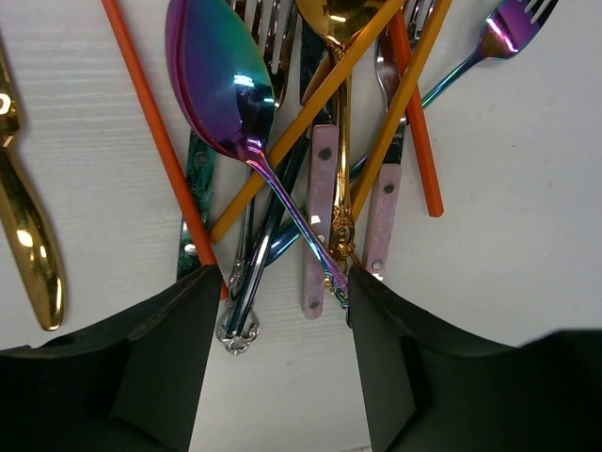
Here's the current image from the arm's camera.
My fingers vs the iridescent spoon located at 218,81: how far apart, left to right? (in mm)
left by 25
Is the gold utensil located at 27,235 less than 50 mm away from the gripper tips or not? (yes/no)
no
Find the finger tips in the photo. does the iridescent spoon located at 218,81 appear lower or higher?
higher
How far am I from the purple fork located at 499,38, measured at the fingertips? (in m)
0.143
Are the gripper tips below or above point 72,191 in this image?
below
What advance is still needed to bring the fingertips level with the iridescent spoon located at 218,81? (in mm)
52
